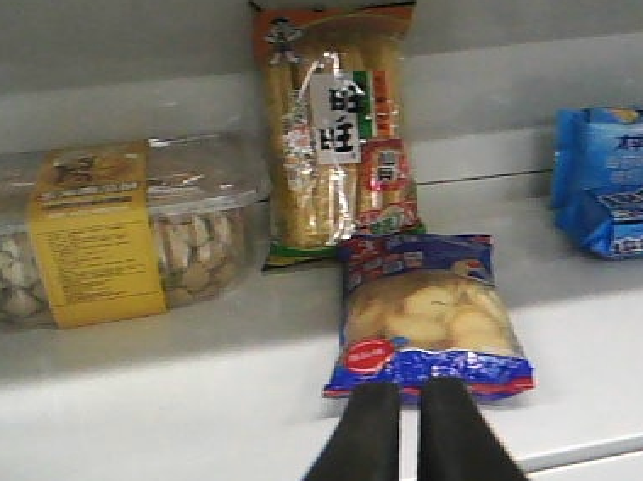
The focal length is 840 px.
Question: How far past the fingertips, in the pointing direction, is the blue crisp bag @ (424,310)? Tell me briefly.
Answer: Estimated 14.2 inches.

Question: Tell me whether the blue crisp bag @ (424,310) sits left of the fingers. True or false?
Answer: False

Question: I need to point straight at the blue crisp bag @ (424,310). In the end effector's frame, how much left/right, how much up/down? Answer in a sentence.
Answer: The gripper should go 0.7 inches to the right and 6.2 inches down.

